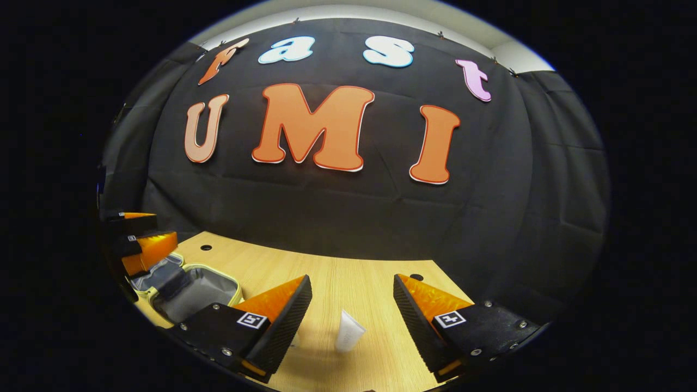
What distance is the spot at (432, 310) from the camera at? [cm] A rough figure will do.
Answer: 8 cm
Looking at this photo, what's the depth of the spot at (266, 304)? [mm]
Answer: 90 mm
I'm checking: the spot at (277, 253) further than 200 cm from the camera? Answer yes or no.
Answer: no
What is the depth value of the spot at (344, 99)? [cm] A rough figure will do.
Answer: 41 cm
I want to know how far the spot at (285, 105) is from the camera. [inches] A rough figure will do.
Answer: 16 in
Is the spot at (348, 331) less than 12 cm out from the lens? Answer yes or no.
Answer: no
